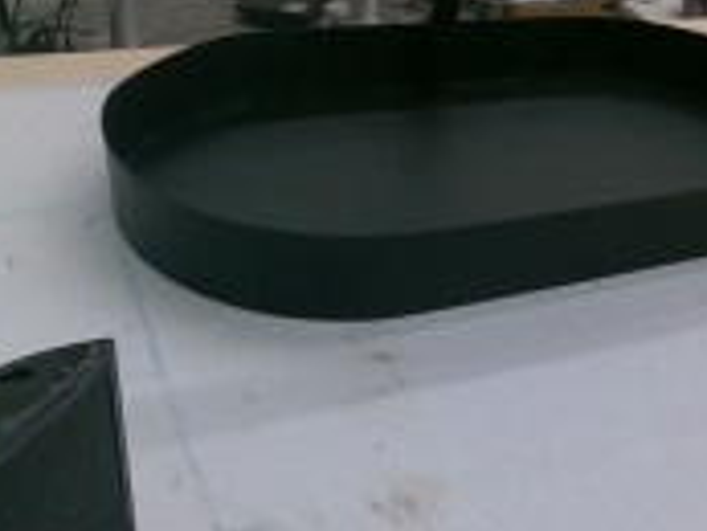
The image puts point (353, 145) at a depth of 0.363 metres.
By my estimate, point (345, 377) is 0.247 metres from the camera.
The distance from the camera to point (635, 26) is 0.420 metres.
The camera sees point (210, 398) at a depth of 0.238 metres.
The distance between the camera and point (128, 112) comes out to 0.327 metres.
